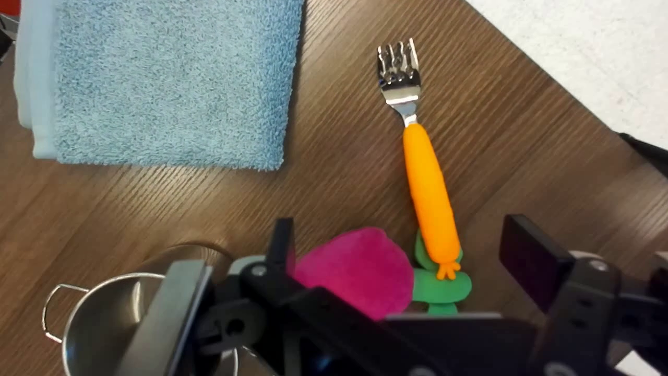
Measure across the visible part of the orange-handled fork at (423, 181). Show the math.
True size ≈ 14.8 cm
Edge pixels: (392, 44), (445, 277)
Apparent size = √((445 - 392)² + (277 - 44)²) = 239 px
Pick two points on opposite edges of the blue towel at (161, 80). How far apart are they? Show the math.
True size ≈ 13.8 cm
Edge pixels: (54, 76), (291, 85)
Apparent size = √((291 - 54)² + (85 - 76)²) = 237 px
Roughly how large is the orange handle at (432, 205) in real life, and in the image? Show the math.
True size ≈ 9.7 cm
Edge pixels: (411, 124), (451, 279)
Apparent size = √((451 - 411)² + (279 - 124)²) = 160 px
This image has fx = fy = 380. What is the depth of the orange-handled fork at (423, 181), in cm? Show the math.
Depth = focal length × true size / apparent size = 380 × 14.8 / 239 = 23.5 cm
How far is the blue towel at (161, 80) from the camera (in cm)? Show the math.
Depth = focal length × true size / apparent size = 380 × 13.8 / 237 = 22.1 cm
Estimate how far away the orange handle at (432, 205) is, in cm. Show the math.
Depth = focal length × true size / apparent size = 380 × 9.7 / 160 = 23.0 cm
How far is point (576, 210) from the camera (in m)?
0.247
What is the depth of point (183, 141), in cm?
23.0
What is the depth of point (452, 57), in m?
0.239
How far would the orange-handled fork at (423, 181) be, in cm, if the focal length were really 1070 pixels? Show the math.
Depth = focal length × true size / apparent size = 1070 × 14.8 / 239 = 66.3 cm
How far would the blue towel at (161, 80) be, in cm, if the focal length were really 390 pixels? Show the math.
Depth = focal length × true size / apparent size = 390 × 13.8 / 237 = 22.7 cm
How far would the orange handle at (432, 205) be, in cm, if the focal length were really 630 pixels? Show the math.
Depth = focal length × true size / apparent size = 630 × 9.7 / 160 = 38.2 cm
